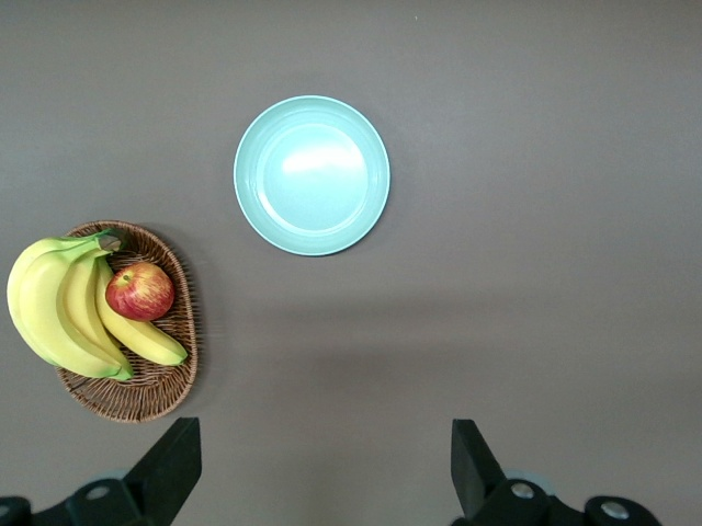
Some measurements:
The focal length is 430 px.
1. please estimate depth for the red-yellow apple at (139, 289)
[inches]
about 20.6 inches
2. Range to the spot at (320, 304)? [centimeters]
about 58.0 centimeters
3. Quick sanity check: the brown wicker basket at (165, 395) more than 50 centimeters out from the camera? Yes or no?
yes
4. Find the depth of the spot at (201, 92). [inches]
about 21.7 inches
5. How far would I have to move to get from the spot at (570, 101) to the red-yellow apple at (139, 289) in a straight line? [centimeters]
about 58.5 centimeters
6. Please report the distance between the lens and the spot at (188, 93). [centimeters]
about 55.3 centimeters
